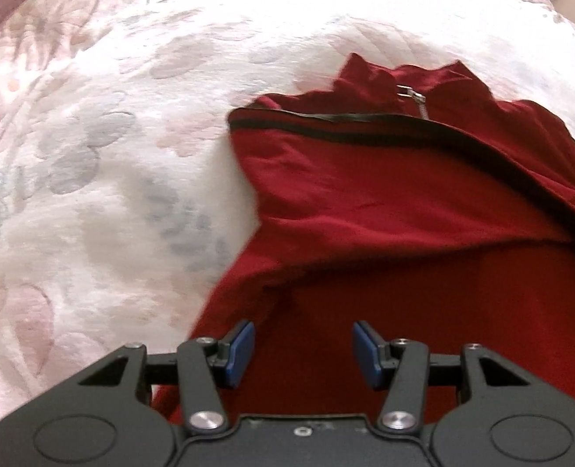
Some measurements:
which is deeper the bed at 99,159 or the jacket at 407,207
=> The bed.
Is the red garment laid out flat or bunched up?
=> It's loosely folded over itself and rumpled, not neatly laid flat.
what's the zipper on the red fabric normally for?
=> Fastening and opening the garment
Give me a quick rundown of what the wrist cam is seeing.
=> A dark red garment with a black trim strip and a bit of zipper showing is lying on pale fabric with a faint floral or spotted pattern. The black gripper, with two blue-tipped fingers, is at the bottom of the view over the garment.
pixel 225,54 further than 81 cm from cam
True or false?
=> False.
